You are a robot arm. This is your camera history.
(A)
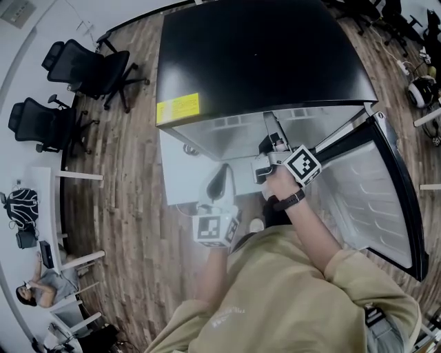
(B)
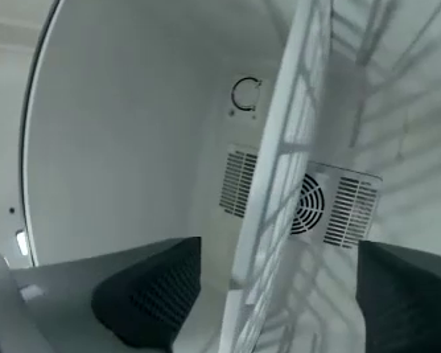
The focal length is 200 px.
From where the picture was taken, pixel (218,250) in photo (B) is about 0.29 m away.
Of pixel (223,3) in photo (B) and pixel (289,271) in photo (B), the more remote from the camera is pixel (289,271) in photo (B).
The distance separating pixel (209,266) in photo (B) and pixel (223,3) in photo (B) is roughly 0.33 m.
